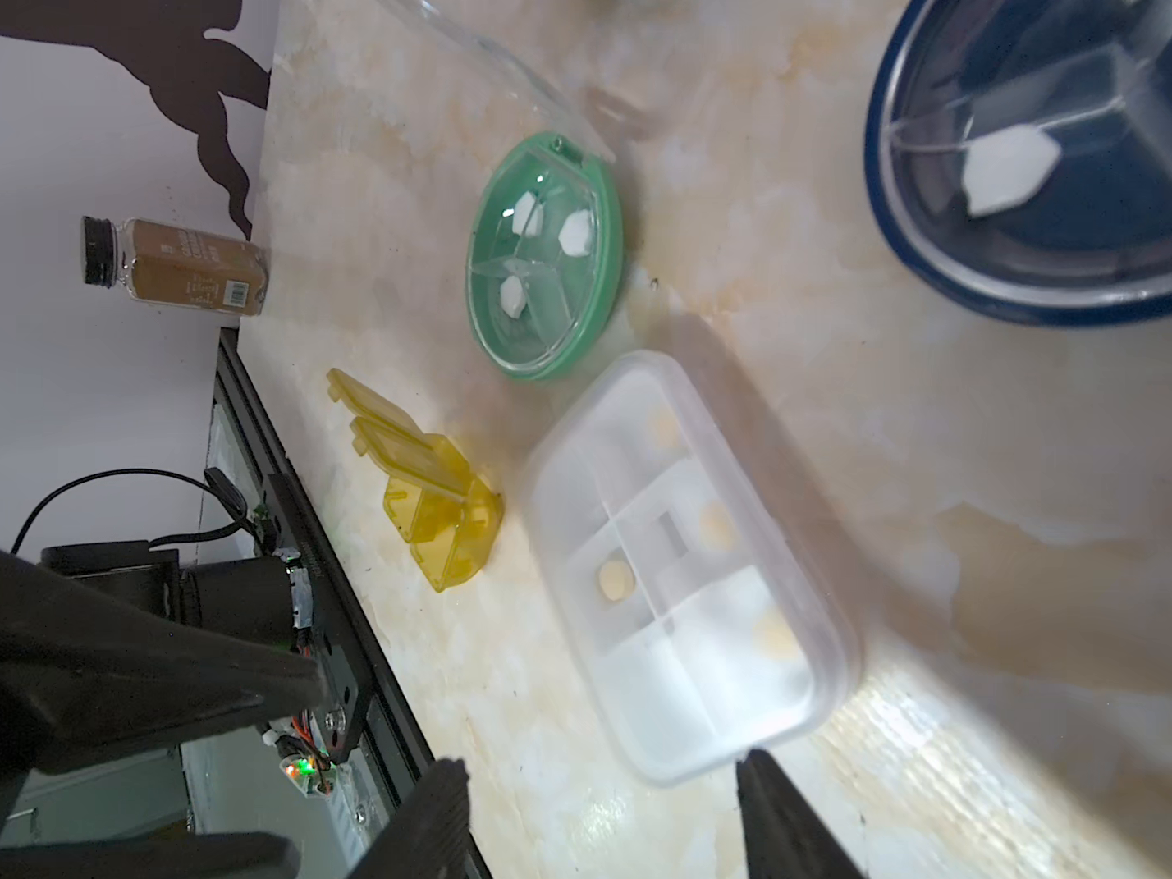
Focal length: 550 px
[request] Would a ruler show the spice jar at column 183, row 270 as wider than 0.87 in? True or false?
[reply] True.
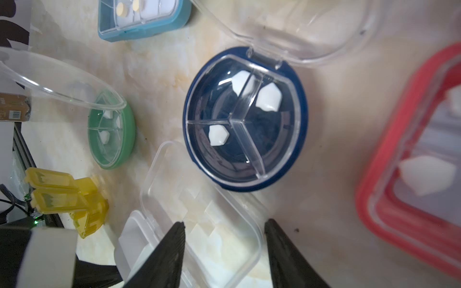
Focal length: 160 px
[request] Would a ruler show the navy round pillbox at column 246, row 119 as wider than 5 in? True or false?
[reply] False.
